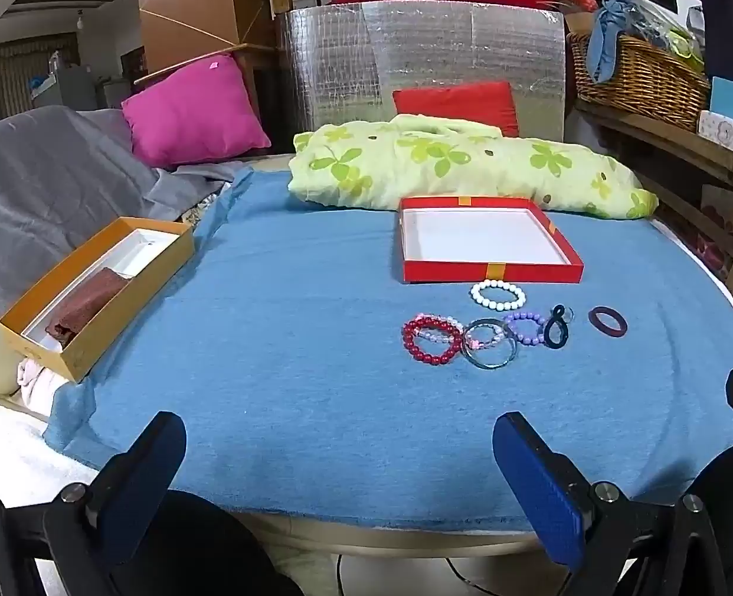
how much deeper in the frame is the spot at (186, 15) than the spot at (424, 522)

About 54.3 cm.

What's the distance to the spot at (368, 12) from the camera position?

About 94.4 cm.

Quick sanity check: the spot at (172, 453) more than 13 cm out from the camera? (Y/N)

N.

i need the depth for the spot at (576, 123)

About 107.9 cm.

What is the depth value of the spot at (350, 394)?

About 35.1 cm.

Estimate the true distance between the spot at (424, 522) and the spot at (576, 123).

About 139.1 cm.

Distance, the spot at (368, 12) to the spot at (186, 15)?

About 61.0 cm.

Depth to the spot at (413, 246), please.

About 56.5 cm.

